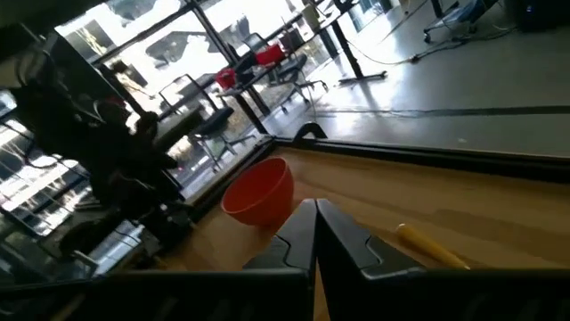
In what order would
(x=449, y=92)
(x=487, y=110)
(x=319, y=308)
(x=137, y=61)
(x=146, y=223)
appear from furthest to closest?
(x=137, y=61) > (x=449, y=92) > (x=487, y=110) > (x=146, y=223) > (x=319, y=308)

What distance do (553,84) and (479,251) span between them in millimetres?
1999

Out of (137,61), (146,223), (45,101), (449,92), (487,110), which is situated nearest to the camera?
(45,101)

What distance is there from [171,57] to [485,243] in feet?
13.60

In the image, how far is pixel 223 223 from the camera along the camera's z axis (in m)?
0.65

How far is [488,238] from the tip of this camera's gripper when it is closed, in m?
0.29

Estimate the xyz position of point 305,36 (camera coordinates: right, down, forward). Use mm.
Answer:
(162, -1234, 2858)

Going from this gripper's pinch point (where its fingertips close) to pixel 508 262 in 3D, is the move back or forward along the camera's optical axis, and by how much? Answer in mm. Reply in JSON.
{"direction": "forward", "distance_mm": 172}

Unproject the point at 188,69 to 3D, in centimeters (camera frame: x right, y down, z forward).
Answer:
(-136.6, -123.2, 388.0)

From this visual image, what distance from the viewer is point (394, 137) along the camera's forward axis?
7.093 ft

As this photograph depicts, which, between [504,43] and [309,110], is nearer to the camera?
[504,43]

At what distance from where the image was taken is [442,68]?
102.88 inches

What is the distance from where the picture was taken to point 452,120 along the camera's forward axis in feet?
6.33

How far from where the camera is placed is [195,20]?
3.85 meters

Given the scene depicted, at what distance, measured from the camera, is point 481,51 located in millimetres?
2458

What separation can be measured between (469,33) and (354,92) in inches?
49.18

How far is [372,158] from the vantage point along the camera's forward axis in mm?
537

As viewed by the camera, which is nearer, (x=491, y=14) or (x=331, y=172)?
(x=331, y=172)

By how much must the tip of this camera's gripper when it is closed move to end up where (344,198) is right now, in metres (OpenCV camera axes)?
(0.083, 0.046, 0.383)

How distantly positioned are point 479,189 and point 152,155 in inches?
19.94

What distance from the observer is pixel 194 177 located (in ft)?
11.53

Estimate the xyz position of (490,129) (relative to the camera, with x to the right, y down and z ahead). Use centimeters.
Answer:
(117.1, -17.9, 167.0)

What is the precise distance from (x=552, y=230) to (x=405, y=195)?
166 mm

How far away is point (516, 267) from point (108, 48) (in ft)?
13.84

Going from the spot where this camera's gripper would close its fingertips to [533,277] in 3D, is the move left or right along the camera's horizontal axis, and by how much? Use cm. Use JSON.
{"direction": "right", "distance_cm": 2.0}

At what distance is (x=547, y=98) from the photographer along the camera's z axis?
5.306 ft
